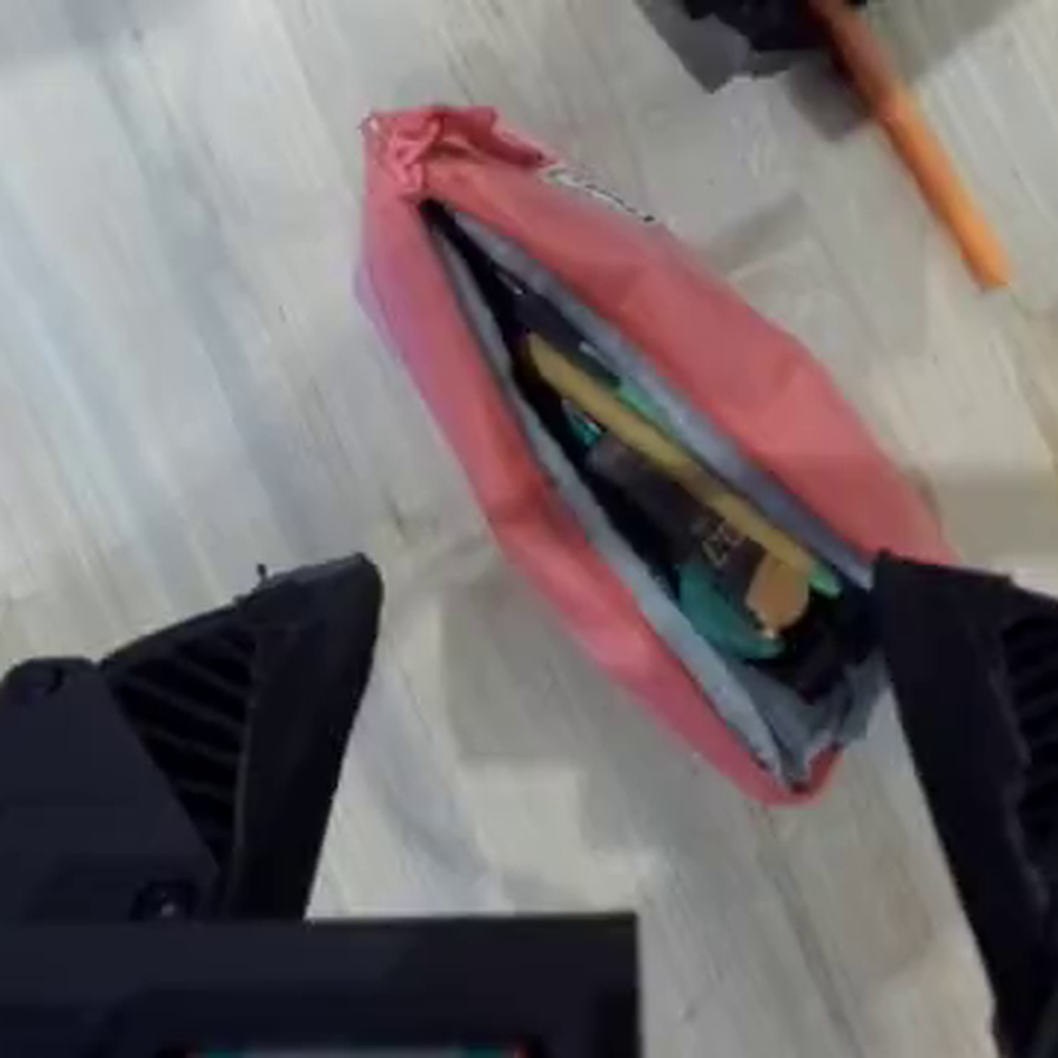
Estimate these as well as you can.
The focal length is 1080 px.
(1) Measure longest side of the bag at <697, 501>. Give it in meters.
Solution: In real life, the bag at <697, 501> is about 0.216 m long.
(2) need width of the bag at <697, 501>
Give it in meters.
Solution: Width-wise, the bag at <697, 501> comes in at 0.093 m.
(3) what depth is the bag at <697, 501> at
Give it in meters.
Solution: Seen from the camera, the bag at <697, 501> lies at a depth of 0.329 m.
